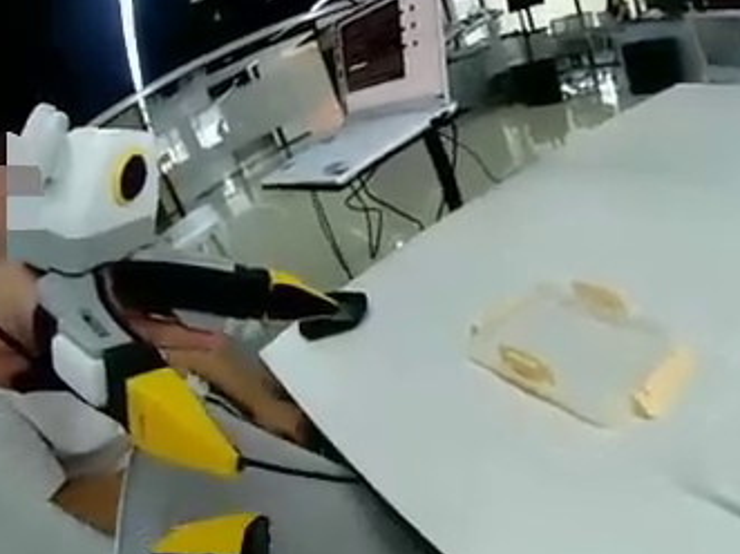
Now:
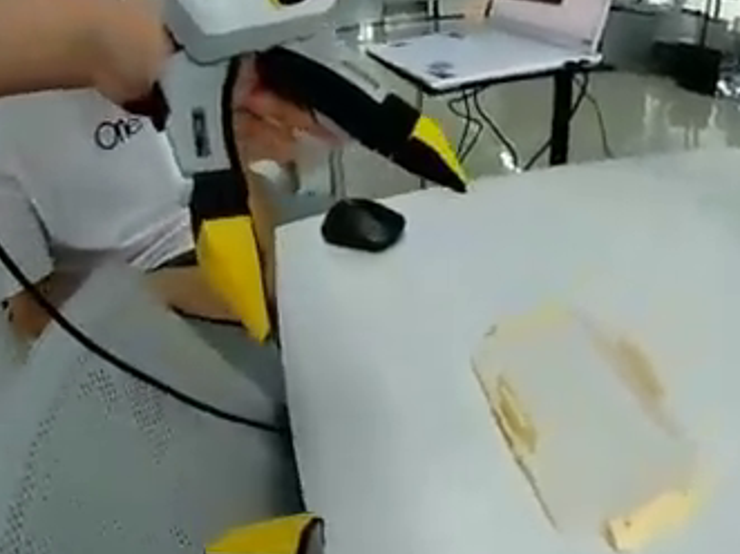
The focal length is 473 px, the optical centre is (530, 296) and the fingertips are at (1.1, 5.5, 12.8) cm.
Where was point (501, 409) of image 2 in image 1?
[513, 371]
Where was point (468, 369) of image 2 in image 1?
[469, 363]
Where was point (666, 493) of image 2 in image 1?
[663, 361]
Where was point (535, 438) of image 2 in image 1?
[550, 373]
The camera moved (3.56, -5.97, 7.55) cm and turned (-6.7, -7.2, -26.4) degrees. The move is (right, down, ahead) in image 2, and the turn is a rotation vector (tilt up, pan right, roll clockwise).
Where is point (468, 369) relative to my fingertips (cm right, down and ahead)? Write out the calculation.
In image 1: (469, 363)
Lens distortion: small
Corrected for the turn = (469, 363) rotated by (6.7, 7.2, 26.4) degrees = (516, 289)
Parallax in y = 289 − 369 = -80 px
Pixels from centre = 289 − 296 = -7 px
Depth = (focal length × move down − pixels from centre × move ahead) ÷ parallax = (473 × (-5.97) − (-7) × 7.55) ÷ (-80) = (-2823.81 − (-52.85)) ÷ (-80) = -2770.96 ÷ (-80) = 34.6 cm
Right of the camera = (x − centre x) × depth ÷ focal length = (468 − 530) × 34.6 ÷ 473 = -4.5 cm
Down from the camera = (y − centre y) × depth ÷ focal length = (369 − 296) × 34.6 ÷ 473 = 5.3 cm
Offset = (right, down, depth) − fingertips = (-4.5, 5.3, 34.6) − (1.1, 5.5, 12.8) = (-5.6, -0.2, 21.8) cm
Would closing now pinch that exact spot? no
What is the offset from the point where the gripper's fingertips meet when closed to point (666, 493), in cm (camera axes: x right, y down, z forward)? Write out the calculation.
In image 1: (663, 361)
Lens distortion: too large to triangulate
Depth by eye ≈ 26.9 cm
Right of the camera ≈ 8.6 cm
Down from the camera ≈ 12.4 cm
Offset = (right, down, depth) − fingertips = (8.6, 12.4, 26.9) − (1.1, 5.5, 12.8) = (7.5, 6.9, 14.1) cm
Would closing now pinch that exact spot? no
